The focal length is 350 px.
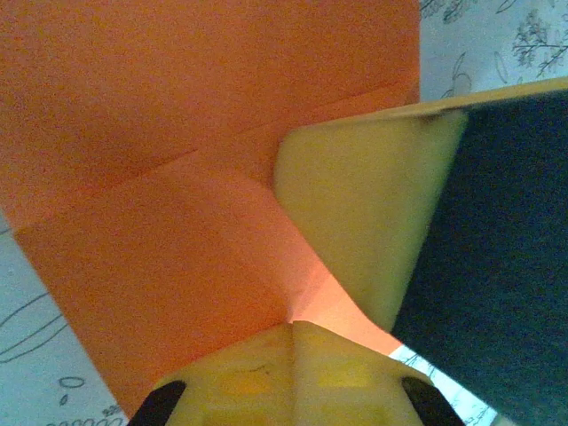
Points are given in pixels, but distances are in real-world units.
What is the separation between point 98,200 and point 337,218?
0.139 feet

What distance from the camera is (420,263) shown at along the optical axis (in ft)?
0.166

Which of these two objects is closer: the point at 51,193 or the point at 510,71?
the point at 51,193

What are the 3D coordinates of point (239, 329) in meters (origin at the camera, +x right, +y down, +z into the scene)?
(-0.012, 0.029, 0.086)

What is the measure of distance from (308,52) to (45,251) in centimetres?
6.4

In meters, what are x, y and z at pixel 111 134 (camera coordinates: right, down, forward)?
(-0.030, -0.014, 0.059)

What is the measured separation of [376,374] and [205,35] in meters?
0.070

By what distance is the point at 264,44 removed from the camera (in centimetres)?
6.9

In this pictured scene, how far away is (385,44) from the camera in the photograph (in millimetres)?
85

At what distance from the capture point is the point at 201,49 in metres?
0.063

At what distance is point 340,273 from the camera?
2.40 inches

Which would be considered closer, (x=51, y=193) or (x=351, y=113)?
(x=51, y=193)

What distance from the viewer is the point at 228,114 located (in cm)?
6.9

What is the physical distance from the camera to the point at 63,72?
53 millimetres

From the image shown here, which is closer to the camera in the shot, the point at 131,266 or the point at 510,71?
the point at 131,266

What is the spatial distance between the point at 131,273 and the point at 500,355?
6.4 cm

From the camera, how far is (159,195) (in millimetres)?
66

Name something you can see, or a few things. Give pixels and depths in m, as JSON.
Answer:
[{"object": "creased sheet", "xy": [177, 177], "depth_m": 0.067}]
